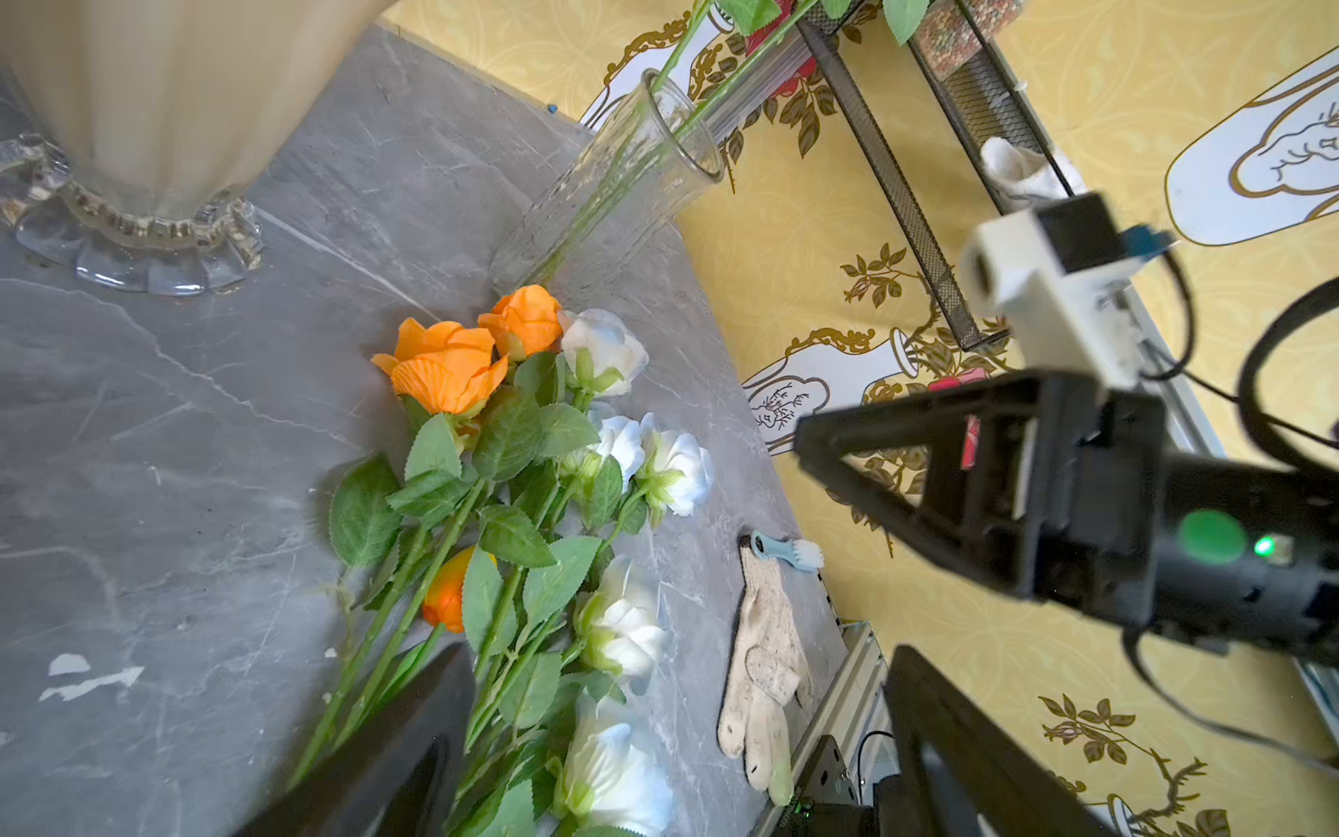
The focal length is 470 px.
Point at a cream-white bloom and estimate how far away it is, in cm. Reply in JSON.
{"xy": [611, 789], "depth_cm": 24.6}
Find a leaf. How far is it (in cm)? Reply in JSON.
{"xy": [365, 521], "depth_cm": 25.1}
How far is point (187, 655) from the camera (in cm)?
19.2
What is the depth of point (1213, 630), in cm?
14.6
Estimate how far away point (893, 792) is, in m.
0.37
